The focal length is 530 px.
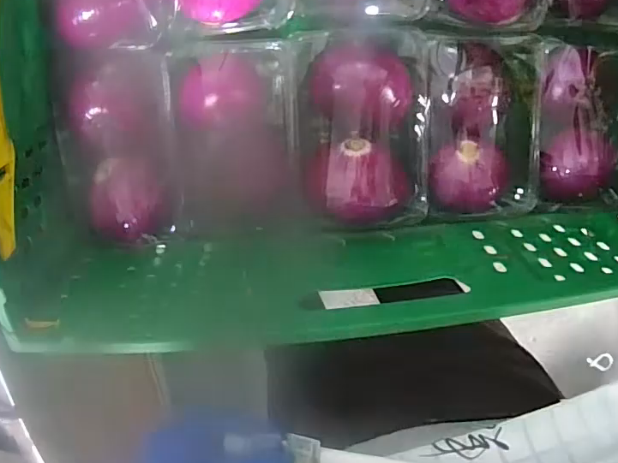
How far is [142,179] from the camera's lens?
0.464 metres

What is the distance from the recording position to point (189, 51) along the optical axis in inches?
17.05

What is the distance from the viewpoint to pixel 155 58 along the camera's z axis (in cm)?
42.4

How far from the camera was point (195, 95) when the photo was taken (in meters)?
0.450

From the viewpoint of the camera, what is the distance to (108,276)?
0.459m

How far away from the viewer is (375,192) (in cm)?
46.9

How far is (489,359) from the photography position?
0.526 m
